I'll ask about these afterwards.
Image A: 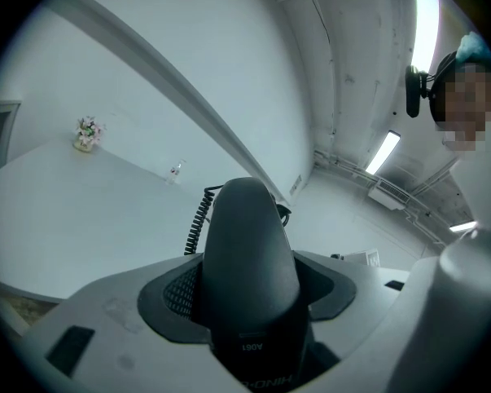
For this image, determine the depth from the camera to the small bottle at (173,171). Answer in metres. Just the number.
0.89

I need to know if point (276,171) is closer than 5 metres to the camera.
yes

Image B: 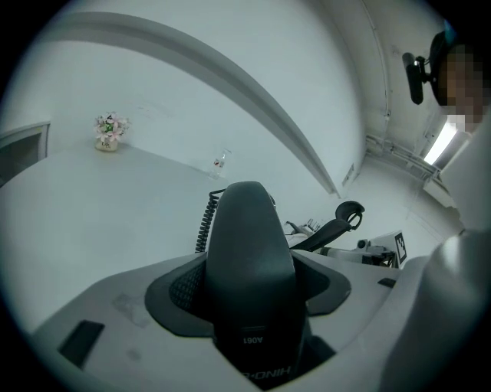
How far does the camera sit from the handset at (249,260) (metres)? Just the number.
0.07

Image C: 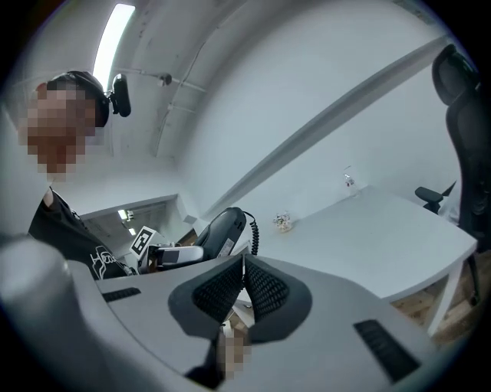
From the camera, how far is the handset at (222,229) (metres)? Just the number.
0.19

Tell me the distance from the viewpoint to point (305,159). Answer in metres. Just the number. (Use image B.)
1.34

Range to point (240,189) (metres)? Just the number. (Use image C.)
1.54

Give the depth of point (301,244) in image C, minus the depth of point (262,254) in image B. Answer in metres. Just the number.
0.54

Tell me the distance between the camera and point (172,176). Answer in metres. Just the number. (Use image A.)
0.89

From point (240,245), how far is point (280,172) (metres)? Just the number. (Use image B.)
1.26

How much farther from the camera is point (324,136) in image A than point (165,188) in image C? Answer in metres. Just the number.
0.36

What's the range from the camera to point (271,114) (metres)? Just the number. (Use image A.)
1.27

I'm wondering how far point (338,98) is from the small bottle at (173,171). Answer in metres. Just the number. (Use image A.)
2.62

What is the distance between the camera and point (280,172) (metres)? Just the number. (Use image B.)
1.25

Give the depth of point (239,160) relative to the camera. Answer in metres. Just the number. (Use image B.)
0.96

